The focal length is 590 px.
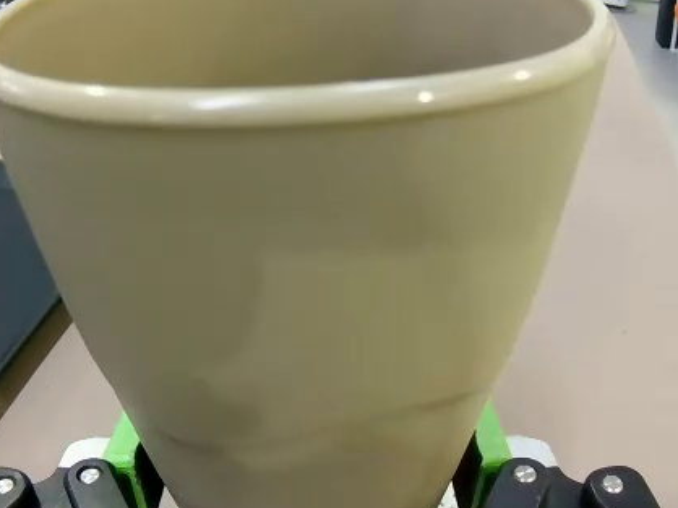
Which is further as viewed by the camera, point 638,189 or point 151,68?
point 638,189

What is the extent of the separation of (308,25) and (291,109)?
7.1 cm

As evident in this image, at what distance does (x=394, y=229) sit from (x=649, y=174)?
30.9 centimetres

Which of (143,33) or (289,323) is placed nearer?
(289,323)

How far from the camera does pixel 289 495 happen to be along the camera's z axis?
0.089 m

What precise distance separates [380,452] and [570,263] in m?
0.201

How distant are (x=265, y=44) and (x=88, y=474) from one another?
9.1 centimetres

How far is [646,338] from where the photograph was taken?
22.0cm

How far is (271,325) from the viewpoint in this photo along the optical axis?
62 mm

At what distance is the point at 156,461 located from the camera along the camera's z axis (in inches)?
3.87

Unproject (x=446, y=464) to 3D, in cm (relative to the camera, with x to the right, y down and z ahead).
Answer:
(2.0, 3.8, 10.0)

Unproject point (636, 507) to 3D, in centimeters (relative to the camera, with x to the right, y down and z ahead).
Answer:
(5.5, 4.6, 9.1)

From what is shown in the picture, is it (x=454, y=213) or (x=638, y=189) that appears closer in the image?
(x=454, y=213)

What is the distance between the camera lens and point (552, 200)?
2.56 inches

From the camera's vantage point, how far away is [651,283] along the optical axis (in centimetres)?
24.3

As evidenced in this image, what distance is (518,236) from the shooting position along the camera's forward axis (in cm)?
6.4

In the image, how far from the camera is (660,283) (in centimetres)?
24.2

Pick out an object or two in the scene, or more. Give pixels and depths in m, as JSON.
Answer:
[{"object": "brown cup", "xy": [292, 255], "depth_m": 0.055}]
